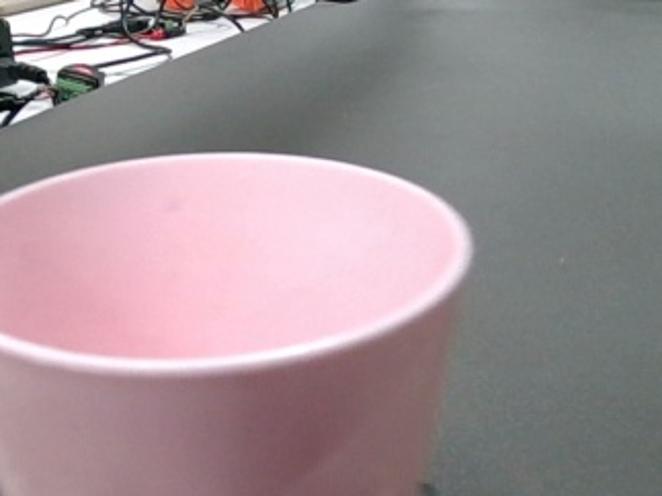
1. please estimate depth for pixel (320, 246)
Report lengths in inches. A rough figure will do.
About 6 inches
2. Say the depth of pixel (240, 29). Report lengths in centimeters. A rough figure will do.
About 94 centimeters
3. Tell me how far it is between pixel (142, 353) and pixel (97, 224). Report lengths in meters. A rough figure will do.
About 0.03 meters
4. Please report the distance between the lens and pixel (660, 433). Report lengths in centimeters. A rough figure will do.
About 21 centimeters
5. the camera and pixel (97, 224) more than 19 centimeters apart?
Nope
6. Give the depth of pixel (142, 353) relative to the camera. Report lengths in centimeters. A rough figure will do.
About 15 centimeters
